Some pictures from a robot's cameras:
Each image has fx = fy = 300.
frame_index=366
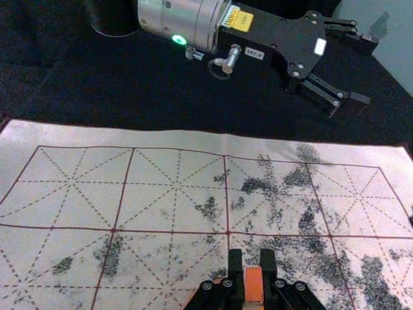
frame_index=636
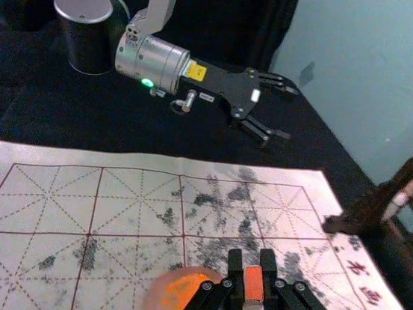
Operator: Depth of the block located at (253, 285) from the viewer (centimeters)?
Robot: About 14.0 cm.
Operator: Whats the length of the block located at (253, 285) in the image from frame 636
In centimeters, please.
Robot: About 1.6 cm.
